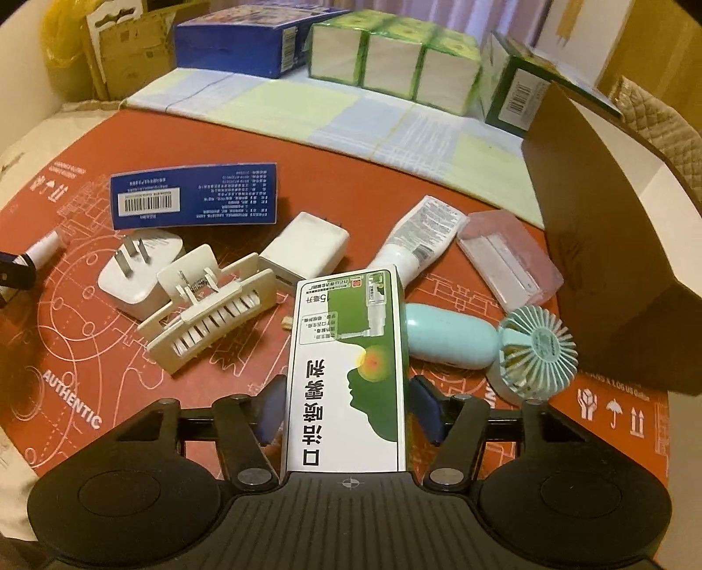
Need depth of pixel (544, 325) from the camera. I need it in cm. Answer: about 18.8 cm
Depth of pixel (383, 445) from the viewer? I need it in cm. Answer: about 10.6 cm
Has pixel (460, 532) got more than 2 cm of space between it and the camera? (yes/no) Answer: yes
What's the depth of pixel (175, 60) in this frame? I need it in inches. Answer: about 16.2 in
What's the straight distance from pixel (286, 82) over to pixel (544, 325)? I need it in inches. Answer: about 18.2 in
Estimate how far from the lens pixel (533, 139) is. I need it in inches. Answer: about 13.5 in
